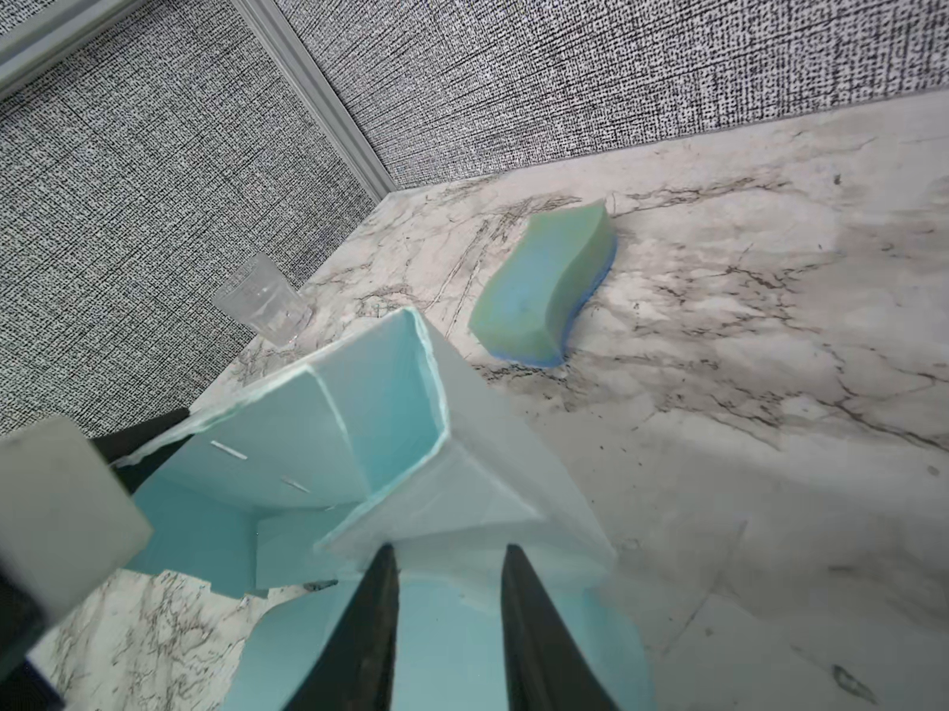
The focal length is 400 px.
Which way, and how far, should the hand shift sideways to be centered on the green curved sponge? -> right by 6.5 centimetres
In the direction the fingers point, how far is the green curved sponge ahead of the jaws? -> 17.4 centimetres
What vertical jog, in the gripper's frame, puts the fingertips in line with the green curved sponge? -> up by 1.3 centimetres
